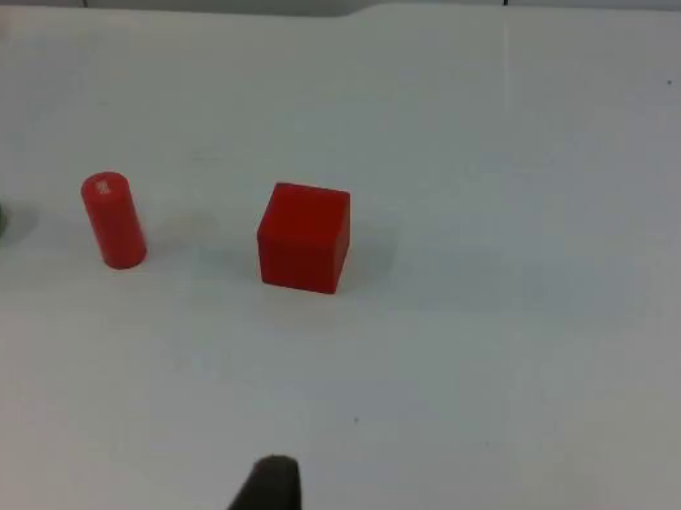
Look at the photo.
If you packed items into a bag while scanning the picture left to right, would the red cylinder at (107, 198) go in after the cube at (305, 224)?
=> no
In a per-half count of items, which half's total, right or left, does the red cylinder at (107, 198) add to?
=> left
